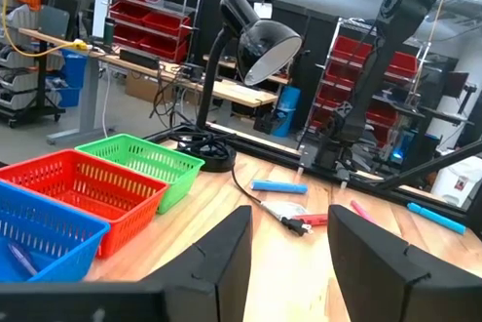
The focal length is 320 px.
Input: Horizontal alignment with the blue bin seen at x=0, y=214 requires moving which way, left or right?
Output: Left, no doubt.
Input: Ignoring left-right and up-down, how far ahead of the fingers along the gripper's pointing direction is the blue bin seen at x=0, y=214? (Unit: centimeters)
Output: 18.3 cm in the pointing direction.
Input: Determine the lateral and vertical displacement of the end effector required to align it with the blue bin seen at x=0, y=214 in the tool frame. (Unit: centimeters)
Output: It's 27.7 cm to the left and 9.7 cm down.
